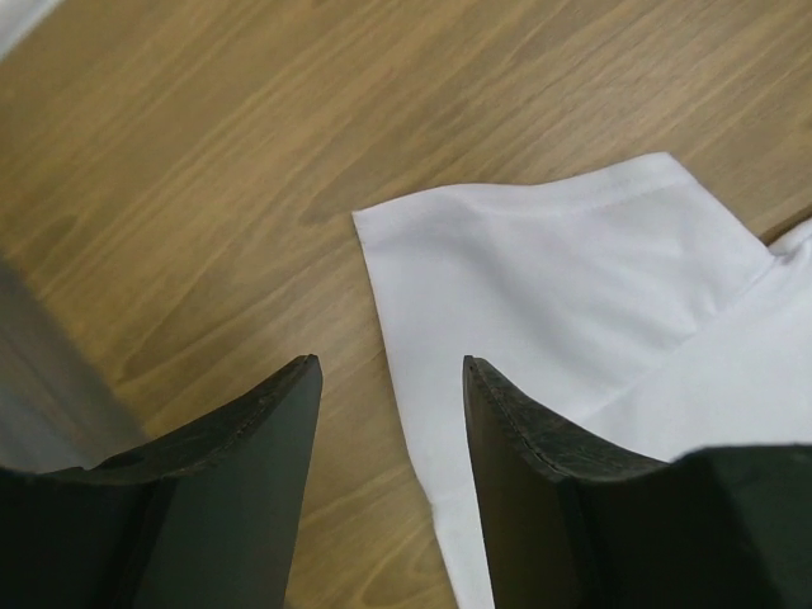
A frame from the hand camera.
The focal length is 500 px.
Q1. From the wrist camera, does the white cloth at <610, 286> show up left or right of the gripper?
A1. right

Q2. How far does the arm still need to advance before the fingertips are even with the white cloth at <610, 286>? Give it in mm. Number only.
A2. 66

